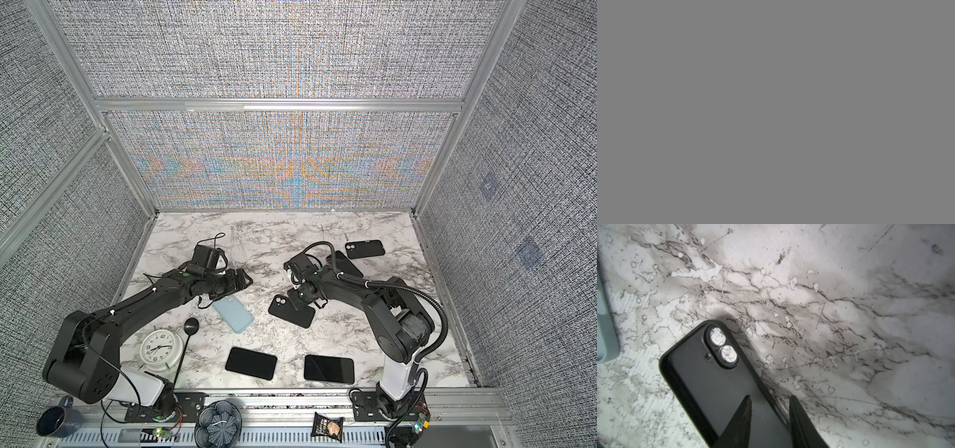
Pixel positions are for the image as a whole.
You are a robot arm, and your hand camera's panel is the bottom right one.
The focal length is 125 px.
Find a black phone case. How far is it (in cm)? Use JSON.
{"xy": [713, 383], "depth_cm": 11.9}
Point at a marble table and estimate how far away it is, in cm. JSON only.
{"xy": [849, 302], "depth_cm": 10.2}
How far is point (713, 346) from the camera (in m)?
0.12
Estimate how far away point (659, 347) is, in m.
0.12
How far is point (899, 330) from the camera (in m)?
0.10
